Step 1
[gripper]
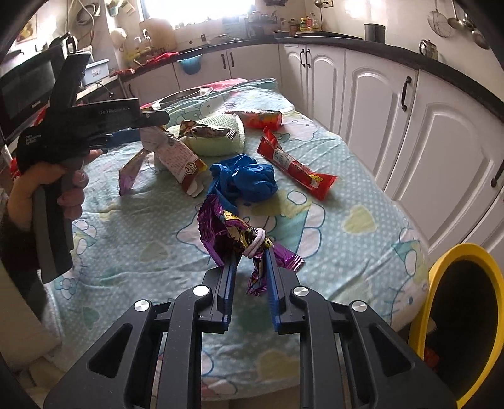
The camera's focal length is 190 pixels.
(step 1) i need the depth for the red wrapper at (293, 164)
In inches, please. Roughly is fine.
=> 8 inches
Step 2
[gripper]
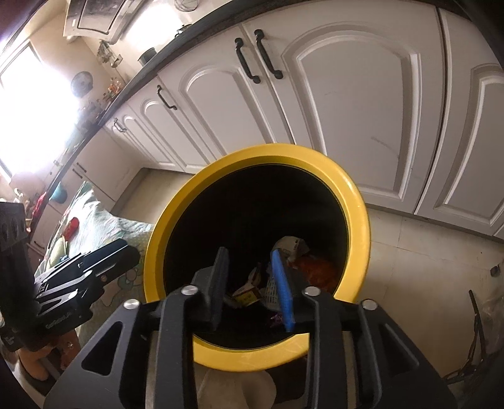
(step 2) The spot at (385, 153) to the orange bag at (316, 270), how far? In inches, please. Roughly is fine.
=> 13 inches
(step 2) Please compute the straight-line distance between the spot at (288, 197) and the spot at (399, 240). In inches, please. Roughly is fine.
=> 20 inches
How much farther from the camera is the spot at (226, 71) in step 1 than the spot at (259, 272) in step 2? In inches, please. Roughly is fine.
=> 32 inches
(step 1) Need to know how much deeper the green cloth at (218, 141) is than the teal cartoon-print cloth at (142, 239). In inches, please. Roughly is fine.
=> 2 inches
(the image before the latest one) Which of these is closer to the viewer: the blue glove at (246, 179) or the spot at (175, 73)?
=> the blue glove at (246, 179)
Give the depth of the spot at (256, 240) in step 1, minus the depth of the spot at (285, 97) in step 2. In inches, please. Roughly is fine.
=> -11 inches
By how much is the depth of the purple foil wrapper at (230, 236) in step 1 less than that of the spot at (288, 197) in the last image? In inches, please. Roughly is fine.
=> 7 inches
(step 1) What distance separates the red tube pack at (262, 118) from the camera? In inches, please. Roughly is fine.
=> 11 inches
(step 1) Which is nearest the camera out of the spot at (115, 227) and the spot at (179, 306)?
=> the spot at (179, 306)
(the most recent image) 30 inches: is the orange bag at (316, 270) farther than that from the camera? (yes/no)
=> no
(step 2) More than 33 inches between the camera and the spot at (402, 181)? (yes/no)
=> no
